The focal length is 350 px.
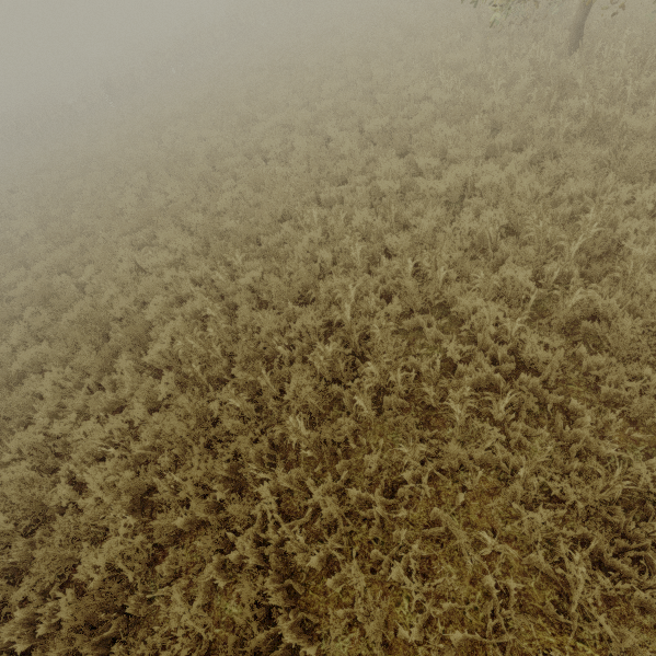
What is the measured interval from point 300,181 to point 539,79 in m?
6.41

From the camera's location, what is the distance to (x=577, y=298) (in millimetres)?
4341

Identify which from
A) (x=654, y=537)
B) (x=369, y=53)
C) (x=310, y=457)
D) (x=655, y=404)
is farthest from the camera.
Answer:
(x=369, y=53)

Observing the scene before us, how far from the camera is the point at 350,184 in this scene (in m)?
8.29

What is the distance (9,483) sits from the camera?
19.1 ft

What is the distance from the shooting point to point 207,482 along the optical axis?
4.41 metres

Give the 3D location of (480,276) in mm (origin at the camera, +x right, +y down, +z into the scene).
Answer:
(2169, -734, 4996)

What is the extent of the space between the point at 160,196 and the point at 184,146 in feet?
12.6

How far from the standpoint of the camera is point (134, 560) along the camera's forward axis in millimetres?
4371

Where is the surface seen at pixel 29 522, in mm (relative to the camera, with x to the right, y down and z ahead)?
(-4371, 2850, 5115)

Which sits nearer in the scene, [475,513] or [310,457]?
[475,513]

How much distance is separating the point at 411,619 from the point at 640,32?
12.8 meters

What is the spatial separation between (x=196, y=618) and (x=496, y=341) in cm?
486

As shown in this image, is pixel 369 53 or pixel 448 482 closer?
pixel 448 482

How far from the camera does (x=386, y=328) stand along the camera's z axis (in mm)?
4919

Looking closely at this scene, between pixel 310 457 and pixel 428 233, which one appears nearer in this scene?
pixel 310 457

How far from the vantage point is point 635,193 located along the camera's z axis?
5662 millimetres

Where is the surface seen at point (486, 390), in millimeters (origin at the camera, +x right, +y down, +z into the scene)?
(2066, 811, 4560)

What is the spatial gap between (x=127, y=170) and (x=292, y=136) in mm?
7189

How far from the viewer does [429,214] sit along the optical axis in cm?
610

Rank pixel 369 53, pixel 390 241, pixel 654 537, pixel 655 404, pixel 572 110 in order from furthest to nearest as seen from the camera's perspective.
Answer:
pixel 369 53 > pixel 572 110 > pixel 390 241 > pixel 655 404 > pixel 654 537

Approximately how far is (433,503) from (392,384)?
1.60 metres

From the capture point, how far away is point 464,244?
569 centimetres
